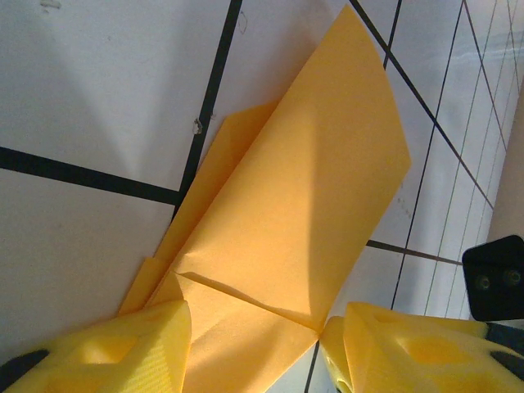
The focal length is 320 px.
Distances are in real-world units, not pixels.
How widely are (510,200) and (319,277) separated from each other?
583 millimetres

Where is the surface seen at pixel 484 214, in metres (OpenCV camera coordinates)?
(0.329, 0.023, 0.471)

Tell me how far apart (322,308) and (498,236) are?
56.3cm

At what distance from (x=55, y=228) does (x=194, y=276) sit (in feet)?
0.13

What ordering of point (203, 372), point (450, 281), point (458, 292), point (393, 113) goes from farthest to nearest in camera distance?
point (458, 292) > point (450, 281) > point (393, 113) > point (203, 372)

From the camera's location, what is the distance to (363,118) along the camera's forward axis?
0.14 metres

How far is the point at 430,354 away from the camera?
7.2 centimetres

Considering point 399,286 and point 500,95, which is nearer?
point 399,286

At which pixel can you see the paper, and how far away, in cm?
(286, 204), 11.8 cm

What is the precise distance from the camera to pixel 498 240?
176 millimetres

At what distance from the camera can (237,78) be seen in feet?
0.33

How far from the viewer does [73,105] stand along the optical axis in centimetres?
6.8

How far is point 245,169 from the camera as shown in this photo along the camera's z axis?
0.10 metres

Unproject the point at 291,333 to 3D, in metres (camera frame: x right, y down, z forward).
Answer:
(0.013, 0.056, 0.134)

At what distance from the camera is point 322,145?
0.410 feet

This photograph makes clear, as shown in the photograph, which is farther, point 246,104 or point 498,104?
point 498,104

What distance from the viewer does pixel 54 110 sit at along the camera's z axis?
6.6 cm

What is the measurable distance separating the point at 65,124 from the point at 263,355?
0.335 ft
